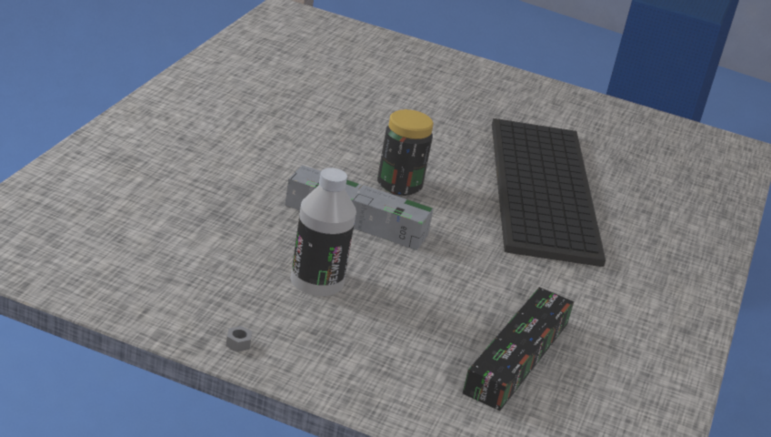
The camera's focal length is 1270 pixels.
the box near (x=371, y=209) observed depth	1.59 m
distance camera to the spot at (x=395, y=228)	1.59 m
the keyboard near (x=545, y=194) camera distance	1.73 m
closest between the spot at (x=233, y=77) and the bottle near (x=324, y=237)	The bottle near (x=324, y=237)
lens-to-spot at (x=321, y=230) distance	1.43 m
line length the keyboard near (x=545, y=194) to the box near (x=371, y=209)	0.28 m
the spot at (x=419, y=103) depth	1.95 m
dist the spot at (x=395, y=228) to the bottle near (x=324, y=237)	0.18 m
